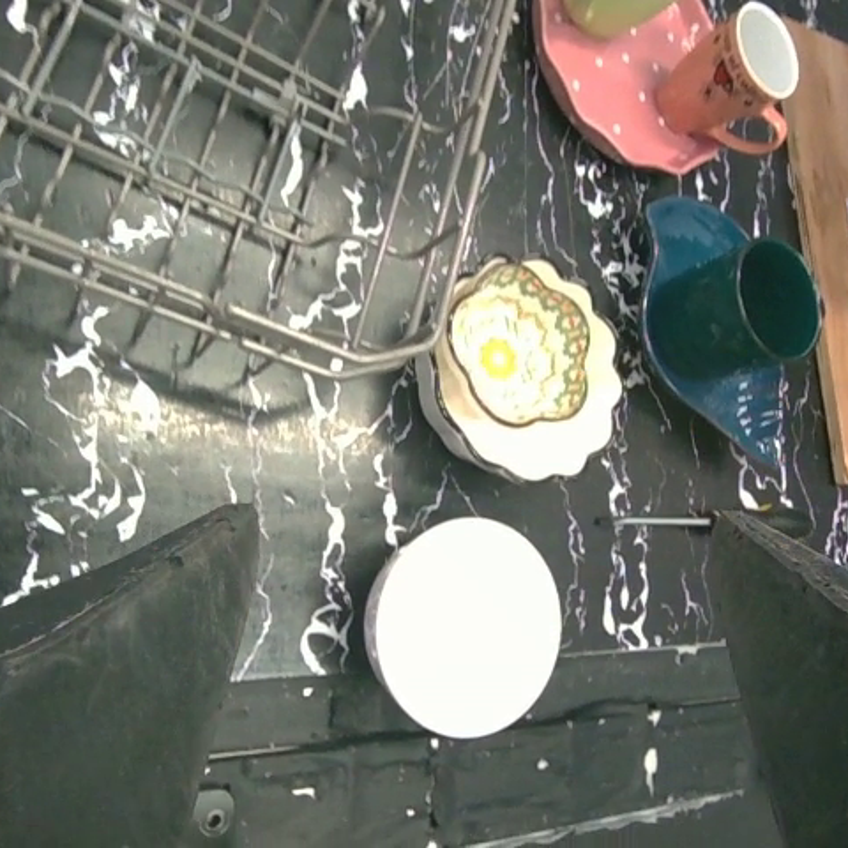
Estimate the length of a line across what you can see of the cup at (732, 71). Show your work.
Physical size: about 8.0 cm
Edge pixels: (686, 58), (793, 90)
Size in pixels = sqrt((793 - 686)^2 + (90 - 58)^2) = 112 px
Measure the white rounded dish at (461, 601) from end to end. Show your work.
Physical size: about 11.0 cm
Edge pixels: (411, 543), (523, 712)
Size in pixels = sqrt((523 - 411)^2 + (712 - 543)^2) = 203 px
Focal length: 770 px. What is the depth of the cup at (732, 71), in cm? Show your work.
Distance from the camera = focal length * physical size / size in pixels = 770 * 8.0 / 112 = 55.0 cm
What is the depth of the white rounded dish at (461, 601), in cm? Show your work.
Distance from the camera = focal length * physical size / size in pixels = 770 * 11.0 / 203 = 41.7 cm
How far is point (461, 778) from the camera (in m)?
0.441
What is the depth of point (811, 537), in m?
0.637
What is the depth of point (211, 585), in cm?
12.6
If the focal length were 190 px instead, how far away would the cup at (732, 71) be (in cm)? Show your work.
Distance from the camera = focal length * physical size / size in pixels = 190 * 8.0 / 112 = 13.6 cm
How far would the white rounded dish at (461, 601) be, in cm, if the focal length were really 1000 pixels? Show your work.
Distance from the camera = focal length * physical size / size in pixels = 1000 * 11.0 / 203 = 54.2 cm
